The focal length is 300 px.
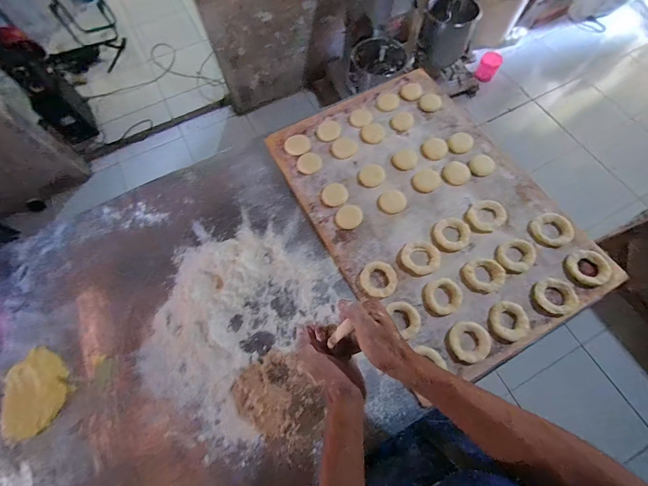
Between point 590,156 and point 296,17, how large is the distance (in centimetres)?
176.7

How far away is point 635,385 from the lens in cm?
126.8

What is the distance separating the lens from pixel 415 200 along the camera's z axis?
59.7 cm

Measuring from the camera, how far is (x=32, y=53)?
166.9 centimetres

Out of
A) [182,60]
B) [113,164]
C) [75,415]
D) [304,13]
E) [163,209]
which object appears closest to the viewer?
[75,415]

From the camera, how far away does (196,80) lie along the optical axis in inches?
80.10

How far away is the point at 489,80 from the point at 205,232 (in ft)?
6.627

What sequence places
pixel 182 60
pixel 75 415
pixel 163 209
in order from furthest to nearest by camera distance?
pixel 182 60, pixel 163 209, pixel 75 415

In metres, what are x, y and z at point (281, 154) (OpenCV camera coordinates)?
(-0.091, -0.190, 0.651)

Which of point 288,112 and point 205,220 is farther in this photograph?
point 288,112

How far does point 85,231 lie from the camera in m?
0.611

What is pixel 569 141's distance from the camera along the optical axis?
170.6 cm

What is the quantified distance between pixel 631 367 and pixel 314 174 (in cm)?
165.6

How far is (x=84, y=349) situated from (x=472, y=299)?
67.4cm

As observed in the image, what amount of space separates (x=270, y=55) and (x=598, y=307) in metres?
2.079

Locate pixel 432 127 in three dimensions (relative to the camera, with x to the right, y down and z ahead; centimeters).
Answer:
(23.6, -25.0, 65.7)

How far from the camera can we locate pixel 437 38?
1.673m

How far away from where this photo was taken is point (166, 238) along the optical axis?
60.6cm

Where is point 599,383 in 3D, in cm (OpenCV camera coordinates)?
(118.8, 60.7, 131.0)

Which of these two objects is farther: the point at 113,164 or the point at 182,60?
the point at 182,60

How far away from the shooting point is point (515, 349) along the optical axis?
48.2cm

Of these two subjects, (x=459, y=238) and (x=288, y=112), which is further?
(x=288, y=112)

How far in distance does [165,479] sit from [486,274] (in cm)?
60.9
